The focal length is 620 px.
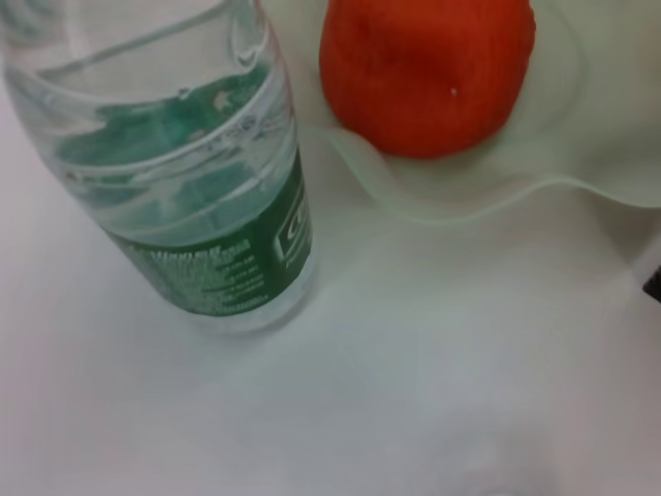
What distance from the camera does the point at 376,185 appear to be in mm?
192

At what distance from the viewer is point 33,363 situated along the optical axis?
0.228m

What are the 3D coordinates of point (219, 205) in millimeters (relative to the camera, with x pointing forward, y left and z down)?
(146, 28, -10)

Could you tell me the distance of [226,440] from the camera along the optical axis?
0.213 m

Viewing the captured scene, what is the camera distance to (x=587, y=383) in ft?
0.708

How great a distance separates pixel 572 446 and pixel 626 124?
0.130 m

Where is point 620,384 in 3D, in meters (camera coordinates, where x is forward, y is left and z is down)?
(0.215, -0.096, 0.046)

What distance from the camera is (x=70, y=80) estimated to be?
0.116 m

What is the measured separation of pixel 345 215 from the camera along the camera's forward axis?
0.248m

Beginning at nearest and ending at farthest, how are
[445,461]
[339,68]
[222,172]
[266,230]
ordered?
[222,172] < [266,230] < [445,461] < [339,68]

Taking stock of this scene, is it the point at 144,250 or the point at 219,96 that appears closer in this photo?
the point at 219,96

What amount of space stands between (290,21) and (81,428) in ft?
0.591

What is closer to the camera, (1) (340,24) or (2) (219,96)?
(2) (219,96)

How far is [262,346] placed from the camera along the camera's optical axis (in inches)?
8.92

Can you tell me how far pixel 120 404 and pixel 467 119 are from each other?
158 millimetres

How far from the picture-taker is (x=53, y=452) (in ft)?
0.702

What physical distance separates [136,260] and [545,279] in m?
0.146

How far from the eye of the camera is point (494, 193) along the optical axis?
241 millimetres

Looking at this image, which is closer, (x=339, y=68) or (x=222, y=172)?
(x=222, y=172)

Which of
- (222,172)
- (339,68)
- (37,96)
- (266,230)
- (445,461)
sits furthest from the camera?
(339,68)

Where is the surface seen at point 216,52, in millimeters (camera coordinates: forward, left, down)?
(123, 24, -38)

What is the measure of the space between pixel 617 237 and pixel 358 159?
4.34 inches

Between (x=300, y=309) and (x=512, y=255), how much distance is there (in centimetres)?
8.3
